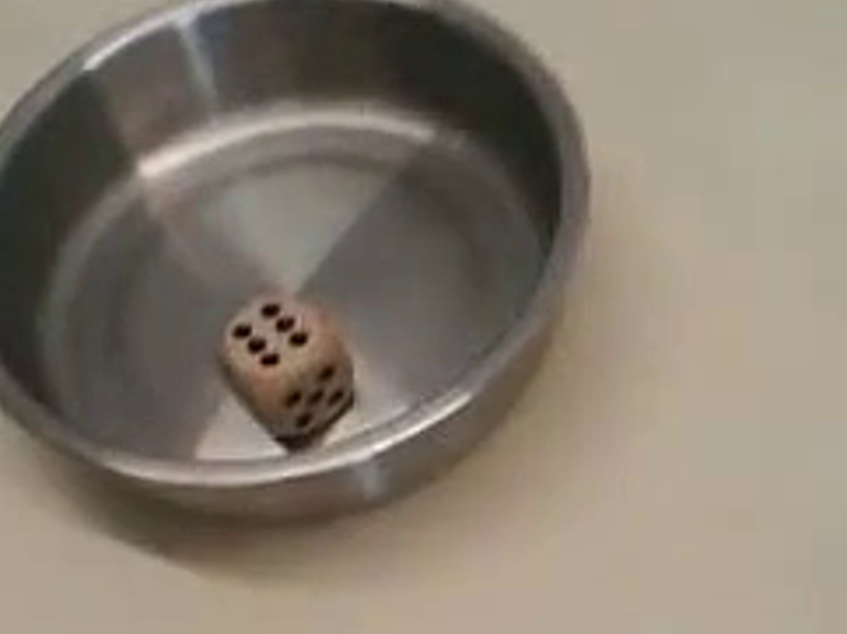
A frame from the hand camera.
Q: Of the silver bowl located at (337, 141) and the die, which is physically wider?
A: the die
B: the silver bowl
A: B
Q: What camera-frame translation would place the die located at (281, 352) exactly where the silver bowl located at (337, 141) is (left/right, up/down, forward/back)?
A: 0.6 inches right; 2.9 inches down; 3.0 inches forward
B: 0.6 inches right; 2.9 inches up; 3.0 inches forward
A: B
